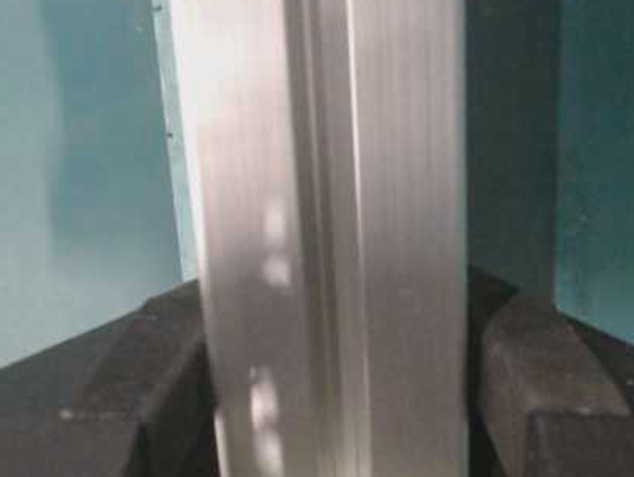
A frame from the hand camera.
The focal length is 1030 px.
Prompt: Less than 30 cm from the camera: is that where the spot at pixel 590,180 is? Answer yes or no.
Response: Yes.

Prompt: At what distance from the camera does the spot at pixel 579,40 appear? Use cm. A rough figure will do.
Response: 17 cm.

Prompt: What's the camera-distance offset of the spot at pixel 29,160 beyond the spot at pixel 246,146? Use cm. A rough figure will do.
Response: 6 cm.

